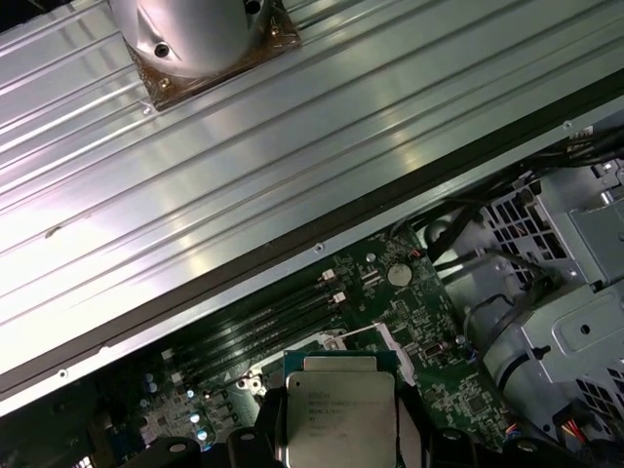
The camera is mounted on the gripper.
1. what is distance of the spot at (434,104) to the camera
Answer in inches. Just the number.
14.7
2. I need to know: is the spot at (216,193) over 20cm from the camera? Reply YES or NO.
YES
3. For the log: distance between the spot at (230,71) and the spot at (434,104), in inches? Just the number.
7.9
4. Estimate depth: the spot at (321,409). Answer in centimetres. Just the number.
15.2
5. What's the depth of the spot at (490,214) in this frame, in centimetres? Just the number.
32.7
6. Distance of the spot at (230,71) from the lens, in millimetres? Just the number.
373
